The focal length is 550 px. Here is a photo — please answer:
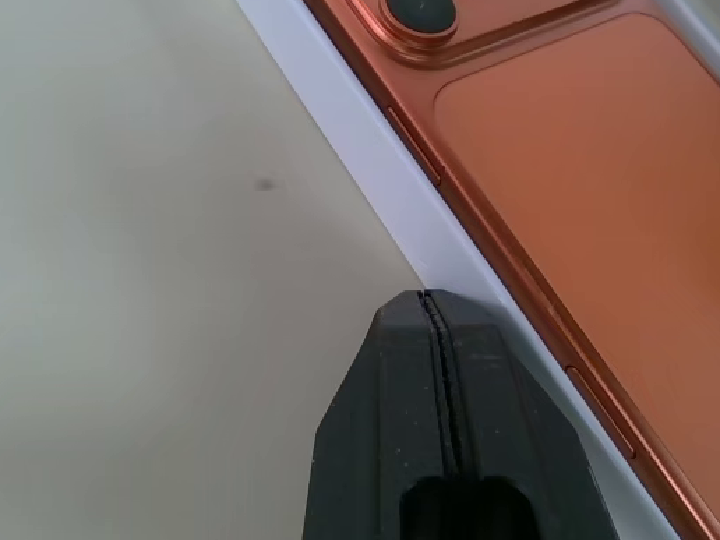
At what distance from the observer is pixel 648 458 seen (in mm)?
81

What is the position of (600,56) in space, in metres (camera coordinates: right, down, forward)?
(0.049, -0.043, 0.109)

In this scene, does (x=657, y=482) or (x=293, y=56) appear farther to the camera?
(x=293, y=56)

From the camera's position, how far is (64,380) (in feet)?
0.283

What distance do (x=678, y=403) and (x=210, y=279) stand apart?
7.9cm

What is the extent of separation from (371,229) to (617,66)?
0.060 m

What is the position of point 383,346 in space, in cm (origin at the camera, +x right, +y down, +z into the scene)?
(0.3, 1.0, 7.2)

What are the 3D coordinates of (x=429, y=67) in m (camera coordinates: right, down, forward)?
(0.012, -0.036, 0.097)

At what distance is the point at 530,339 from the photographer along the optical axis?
8.7cm

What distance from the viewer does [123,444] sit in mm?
85

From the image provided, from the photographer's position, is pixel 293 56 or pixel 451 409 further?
pixel 293 56

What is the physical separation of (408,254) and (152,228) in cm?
4.7

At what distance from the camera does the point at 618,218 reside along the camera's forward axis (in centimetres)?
9.4

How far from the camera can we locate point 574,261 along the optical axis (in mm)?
88

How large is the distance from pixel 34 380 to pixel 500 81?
9.3cm

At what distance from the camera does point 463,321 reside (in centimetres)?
7.7

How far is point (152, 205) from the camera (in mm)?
100

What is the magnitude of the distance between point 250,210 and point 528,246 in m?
0.051

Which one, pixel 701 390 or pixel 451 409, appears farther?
pixel 701 390

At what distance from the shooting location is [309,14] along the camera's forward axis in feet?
0.325
